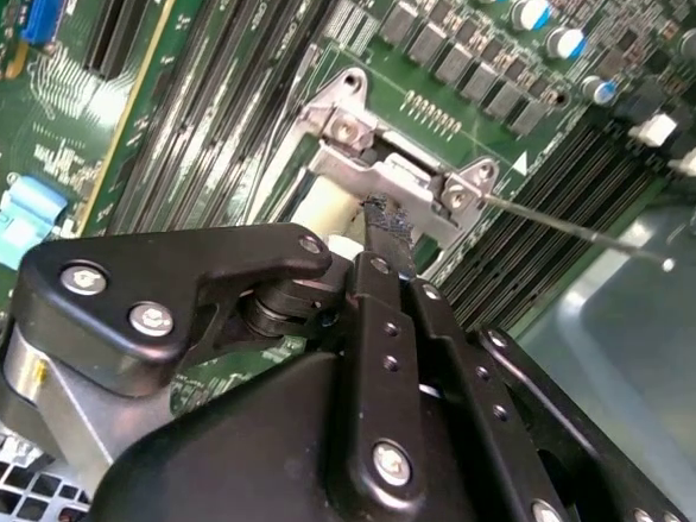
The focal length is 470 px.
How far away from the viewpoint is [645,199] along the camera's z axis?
0.174 metres

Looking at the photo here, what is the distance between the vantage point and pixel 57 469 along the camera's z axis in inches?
9.73

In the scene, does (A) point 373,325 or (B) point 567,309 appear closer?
(A) point 373,325

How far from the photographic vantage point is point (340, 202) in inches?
6.36

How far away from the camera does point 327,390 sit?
7.9cm

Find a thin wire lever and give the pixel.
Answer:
(577, 227)

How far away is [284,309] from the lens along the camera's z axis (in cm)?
10.9

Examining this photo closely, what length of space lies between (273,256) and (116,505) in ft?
0.198

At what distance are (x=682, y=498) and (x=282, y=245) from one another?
128 mm

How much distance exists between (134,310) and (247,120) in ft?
0.324

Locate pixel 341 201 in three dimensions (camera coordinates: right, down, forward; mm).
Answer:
(-2, -20, 161)

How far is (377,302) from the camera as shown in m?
0.100

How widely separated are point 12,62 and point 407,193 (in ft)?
0.400

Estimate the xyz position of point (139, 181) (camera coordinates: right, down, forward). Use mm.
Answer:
(-71, -27, 158)

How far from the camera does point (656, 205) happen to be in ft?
0.576

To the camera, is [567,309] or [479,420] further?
[567,309]

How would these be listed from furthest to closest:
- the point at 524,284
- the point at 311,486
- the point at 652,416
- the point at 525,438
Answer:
the point at 524,284 → the point at 652,416 → the point at 525,438 → the point at 311,486

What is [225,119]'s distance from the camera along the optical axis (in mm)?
151
